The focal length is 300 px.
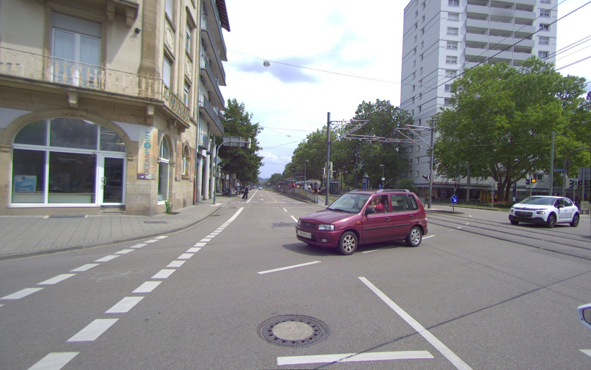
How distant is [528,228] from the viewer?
1282 centimetres

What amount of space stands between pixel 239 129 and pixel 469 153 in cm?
3385

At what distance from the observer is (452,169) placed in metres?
52.6

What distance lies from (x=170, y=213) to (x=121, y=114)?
15.4 ft

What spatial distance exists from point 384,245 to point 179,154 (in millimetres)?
13939

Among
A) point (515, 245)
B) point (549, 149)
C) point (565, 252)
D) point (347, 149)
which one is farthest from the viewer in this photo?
point (347, 149)

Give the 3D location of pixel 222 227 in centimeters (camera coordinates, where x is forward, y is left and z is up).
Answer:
(1128, 282, -144)

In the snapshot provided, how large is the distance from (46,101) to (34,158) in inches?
238

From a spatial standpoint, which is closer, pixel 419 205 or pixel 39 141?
pixel 419 205

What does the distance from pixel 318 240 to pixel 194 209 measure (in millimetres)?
11069

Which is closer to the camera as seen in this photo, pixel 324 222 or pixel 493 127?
pixel 324 222

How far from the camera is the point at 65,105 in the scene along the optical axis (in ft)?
38.1

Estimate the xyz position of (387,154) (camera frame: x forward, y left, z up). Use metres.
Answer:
(66.62, -19.68, 6.89)

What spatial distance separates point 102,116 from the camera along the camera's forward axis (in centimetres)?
1226

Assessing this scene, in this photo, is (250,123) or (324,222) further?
(250,123)

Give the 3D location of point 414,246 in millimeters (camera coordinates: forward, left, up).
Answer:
(8103, -3109, -1521)

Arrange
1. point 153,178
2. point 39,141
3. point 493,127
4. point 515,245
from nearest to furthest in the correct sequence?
point 515,245 < point 39,141 < point 153,178 < point 493,127

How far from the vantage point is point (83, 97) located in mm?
11920

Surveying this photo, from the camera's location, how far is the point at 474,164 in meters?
43.1

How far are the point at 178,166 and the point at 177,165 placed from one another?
1.54 ft

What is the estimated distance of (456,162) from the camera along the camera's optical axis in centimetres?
5260

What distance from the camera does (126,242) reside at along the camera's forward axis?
782cm

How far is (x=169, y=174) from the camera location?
16.4 m
